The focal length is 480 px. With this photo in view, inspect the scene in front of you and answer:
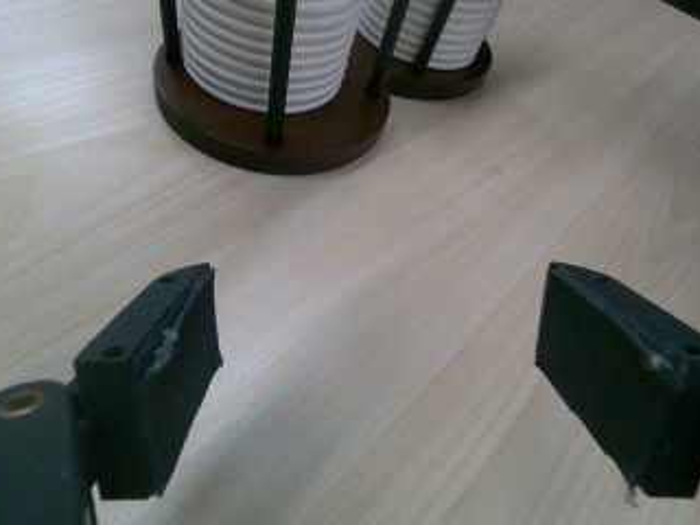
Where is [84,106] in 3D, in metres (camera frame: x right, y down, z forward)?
(-0.109, -0.064, 0.188)

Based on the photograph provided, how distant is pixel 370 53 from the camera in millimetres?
246

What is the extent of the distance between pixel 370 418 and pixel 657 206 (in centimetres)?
20.5

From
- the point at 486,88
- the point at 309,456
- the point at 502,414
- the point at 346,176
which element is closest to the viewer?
the point at 309,456

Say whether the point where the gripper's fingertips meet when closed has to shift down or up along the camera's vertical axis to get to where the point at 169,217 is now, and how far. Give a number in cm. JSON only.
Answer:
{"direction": "up", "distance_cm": 2.2}

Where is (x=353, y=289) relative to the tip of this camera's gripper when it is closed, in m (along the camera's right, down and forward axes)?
(-0.005, 0.003, 0.055)

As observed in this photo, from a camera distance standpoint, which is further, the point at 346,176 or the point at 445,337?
the point at 346,176

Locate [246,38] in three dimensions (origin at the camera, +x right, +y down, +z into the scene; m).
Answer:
(-0.038, -0.083, 0.173)

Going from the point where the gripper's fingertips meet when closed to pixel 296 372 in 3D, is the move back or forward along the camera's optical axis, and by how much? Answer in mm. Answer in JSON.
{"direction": "forward", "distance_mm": 31}

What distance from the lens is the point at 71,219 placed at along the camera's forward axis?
6.12 inches

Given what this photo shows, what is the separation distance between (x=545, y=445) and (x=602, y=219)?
12.8cm

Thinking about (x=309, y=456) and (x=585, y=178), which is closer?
(x=309, y=456)

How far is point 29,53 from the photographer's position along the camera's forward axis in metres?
0.198

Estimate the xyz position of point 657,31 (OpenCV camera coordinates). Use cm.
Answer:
(27.4, -20.6, 43.1)

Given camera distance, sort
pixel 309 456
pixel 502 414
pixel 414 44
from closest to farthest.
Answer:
pixel 309 456 < pixel 502 414 < pixel 414 44

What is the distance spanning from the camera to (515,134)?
258 mm

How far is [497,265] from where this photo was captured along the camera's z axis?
7.63 inches

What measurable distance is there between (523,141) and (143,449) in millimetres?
244

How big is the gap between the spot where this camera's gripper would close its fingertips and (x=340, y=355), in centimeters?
4.5

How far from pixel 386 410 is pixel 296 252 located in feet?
0.207

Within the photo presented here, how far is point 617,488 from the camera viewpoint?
0.149 metres

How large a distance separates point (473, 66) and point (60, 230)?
0.739 feet

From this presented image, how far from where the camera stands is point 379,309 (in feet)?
0.543

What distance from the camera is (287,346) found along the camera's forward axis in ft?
0.486

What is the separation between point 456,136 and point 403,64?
0.157 feet

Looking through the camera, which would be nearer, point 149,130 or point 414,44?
point 149,130

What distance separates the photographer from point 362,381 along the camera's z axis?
14.8 centimetres
